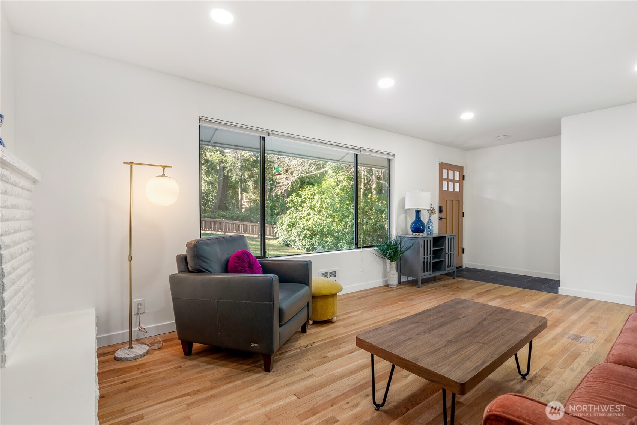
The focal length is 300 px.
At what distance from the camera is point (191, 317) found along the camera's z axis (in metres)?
2.26

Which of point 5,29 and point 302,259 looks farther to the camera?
point 302,259

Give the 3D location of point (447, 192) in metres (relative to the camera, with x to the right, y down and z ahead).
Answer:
(2.52, -0.38, 5.86)

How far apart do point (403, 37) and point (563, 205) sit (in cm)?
352

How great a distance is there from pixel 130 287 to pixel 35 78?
1755 millimetres

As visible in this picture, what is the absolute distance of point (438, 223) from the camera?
224 inches

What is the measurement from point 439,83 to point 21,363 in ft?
12.3

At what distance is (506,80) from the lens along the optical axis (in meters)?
2.99

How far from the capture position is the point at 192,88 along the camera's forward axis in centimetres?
300

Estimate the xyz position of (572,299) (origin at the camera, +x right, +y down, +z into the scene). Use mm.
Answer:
(3309, 1131, 3910)

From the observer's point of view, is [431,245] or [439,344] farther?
[431,245]

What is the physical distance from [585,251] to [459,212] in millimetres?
2353

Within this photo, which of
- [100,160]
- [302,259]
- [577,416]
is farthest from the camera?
[302,259]

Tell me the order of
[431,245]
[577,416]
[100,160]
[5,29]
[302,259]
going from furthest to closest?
1. [431,245]
2. [302,259]
3. [100,160]
4. [5,29]
5. [577,416]

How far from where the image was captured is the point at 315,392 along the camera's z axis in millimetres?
1873

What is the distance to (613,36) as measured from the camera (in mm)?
2256

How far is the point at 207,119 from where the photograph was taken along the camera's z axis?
10.1 feet

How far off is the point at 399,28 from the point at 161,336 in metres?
3.24

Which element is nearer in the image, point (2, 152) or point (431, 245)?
point (2, 152)

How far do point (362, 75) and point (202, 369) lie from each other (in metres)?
2.84

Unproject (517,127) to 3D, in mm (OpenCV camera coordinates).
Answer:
(3043, -1298, 4586)

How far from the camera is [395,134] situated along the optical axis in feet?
16.3

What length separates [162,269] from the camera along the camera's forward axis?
282 cm
